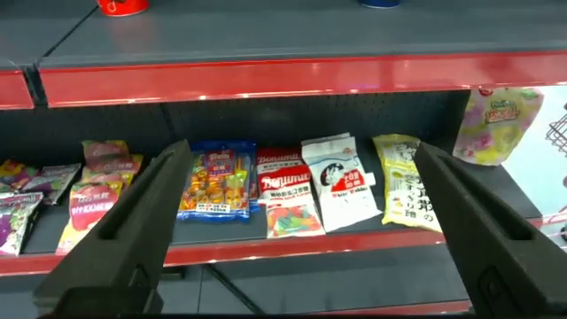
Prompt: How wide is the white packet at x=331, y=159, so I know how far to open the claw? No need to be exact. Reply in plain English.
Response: 123 millimeters or so.

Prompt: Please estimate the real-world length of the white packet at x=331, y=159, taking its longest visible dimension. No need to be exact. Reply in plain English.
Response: Approximately 213 millimeters.

